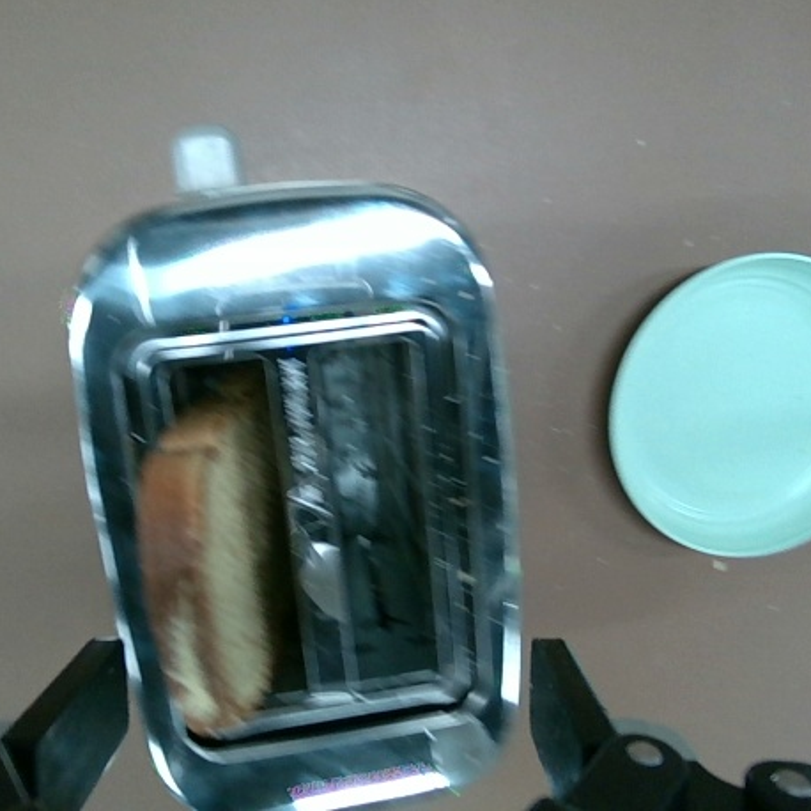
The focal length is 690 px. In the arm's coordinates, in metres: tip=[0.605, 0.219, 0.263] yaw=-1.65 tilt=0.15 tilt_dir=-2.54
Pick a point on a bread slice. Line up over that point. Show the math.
Bread slice: at (213, 535)
Where the gripper would land: (323, 513)
Gap right in the image ≈ -0.035 m
Gap up in the image ≈ 0.009 m (measured parallel to the ground, though from here the point appears below the landing spot)
Image right, in the arm's axes = (cos(yaw), sin(yaw)) = (cos(-1.65), sin(-1.65)) = (-0.079, -0.997)
Image up, in the arm's axes = (-sin(yaw), cos(yaw)) = (0.997, -0.079)
Move = gap right × image right + gap up × image up = -0.035 × (-0.079, -0.997) + 0.009 × (0.997, -0.079) = (0.012, 0.034) m
Target = tip + move = (0.605, 0.219) + (0.012, 0.034) = (0.617, 0.253) m
Distance to move = √(0.012² + 0.034²) = 0.036 m
Lined up before moving (within 0.02 m)? 0.036 ≥ 0.02, so no
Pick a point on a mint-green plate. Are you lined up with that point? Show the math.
Mint-green plate: at (760, 393)
Where the gripper would land: (323, 513)
Gap right in the image ≈ 0.294 m
Gap up in the image ≈ -0.003 m
Image right, in the arm's axes = (cos(yaw), sin(yaw)) = (cos(-1.65), sin(-1.65)) = (-0.079, -0.997)
Image up, in the arm's axes = (-sin(yaw), cos(yaw)) = (0.997, -0.079)
Move = gap right × image right + gap up × image up = 0.294 × (-0.079, -0.997) + (-0.003) × (0.997, -0.079) = (-0.026, -0.293) m
Target = tip + move = (0.605, 0.219) + (-0.026, -0.293) = (0.579, -0.074) m
Distance to move = √((-0.026)² + (-0.293)²) = 0.294 m
Lined up (within 0.02 m)? 0.294 ≥ 0.02, so no
